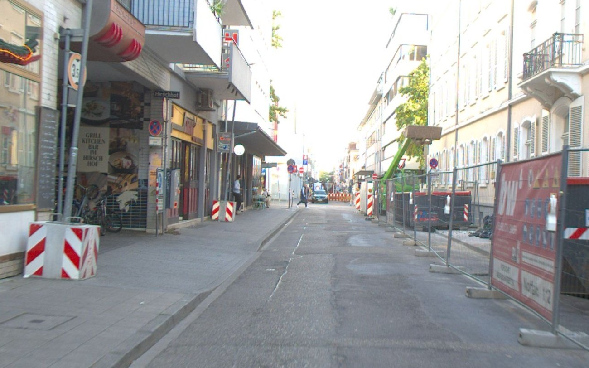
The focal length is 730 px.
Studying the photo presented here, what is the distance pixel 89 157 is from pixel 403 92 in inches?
2105

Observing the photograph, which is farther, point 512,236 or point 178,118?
point 178,118

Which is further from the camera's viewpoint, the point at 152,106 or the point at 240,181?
the point at 240,181

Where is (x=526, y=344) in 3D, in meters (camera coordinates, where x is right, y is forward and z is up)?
(2.33, 7.21, -1.54)

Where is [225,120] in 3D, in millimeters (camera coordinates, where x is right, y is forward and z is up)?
(-2812, 30265, 2481)

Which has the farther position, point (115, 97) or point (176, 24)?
point (115, 97)

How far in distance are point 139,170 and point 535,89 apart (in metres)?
12.4

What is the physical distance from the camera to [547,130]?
75.9 feet

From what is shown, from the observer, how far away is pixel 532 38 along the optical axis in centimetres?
2657

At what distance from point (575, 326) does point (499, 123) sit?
75.8ft

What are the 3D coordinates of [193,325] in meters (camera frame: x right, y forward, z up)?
(-1.13, 8.28, -1.50)

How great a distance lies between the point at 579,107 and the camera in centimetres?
2033

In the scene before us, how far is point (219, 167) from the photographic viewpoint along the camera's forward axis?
1190 inches

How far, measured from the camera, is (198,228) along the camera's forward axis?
73.7ft

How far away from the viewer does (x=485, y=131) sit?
1296 inches

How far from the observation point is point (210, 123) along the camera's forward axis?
28155 mm

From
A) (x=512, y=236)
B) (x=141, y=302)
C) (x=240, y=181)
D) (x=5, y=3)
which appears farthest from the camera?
(x=240, y=181)

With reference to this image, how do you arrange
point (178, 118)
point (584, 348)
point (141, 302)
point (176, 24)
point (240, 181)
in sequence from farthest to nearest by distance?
point (240, 181)
point (178, 118)
point (176, 24)
point (141, 302)
point (584, 348)

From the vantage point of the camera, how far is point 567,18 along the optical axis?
21800mm

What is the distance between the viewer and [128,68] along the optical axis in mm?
16729

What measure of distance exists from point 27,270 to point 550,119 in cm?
1732

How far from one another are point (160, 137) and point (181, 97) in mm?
1199

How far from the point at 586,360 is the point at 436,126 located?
123 feet
